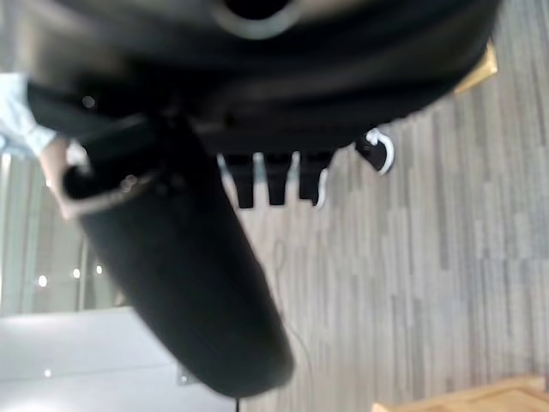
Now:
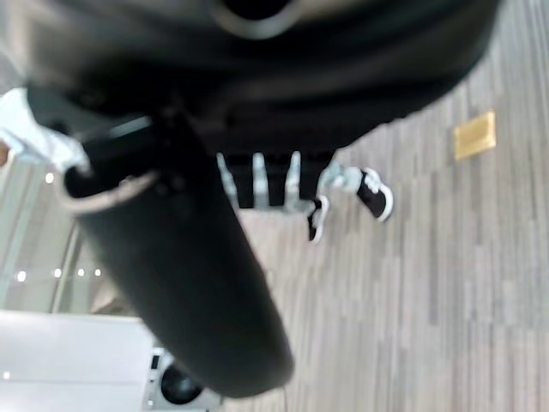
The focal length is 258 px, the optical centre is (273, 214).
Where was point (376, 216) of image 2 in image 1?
[377, 169]
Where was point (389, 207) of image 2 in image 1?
[391, 157]
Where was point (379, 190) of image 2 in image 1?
[378, 141]
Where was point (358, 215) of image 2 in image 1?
[360, 171]
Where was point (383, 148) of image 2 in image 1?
hidden
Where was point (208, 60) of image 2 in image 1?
on the gripper
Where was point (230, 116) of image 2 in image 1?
on the gripper
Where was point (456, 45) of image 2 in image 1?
on the gripper
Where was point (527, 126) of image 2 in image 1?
[529, 45]
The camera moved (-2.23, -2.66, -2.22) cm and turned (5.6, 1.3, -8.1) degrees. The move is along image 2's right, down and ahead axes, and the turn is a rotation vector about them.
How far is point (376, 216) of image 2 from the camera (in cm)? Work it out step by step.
Match in image 1: (377, 169)
Lens distortion: small
Corrected for the turn = (377, 169) rotated by (-5.6, -1.3, 8.1) degrees = (373, 209)
Shift in y = 209 - 216 = -7 px, too small to triangulate
Depth by eye ≈ 102.9 cm
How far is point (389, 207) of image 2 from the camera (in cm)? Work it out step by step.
Match in image 1: (391, 157)
Lens distortion: small
Corrected for the turn = (391, 157) rotated by (-5.6, -1.3, 8.1) degrees = (387, 200)
Shift in y = 200 - 207 = -7 px, too small to triangulate
Depth by eye ≈ 100.6 cm
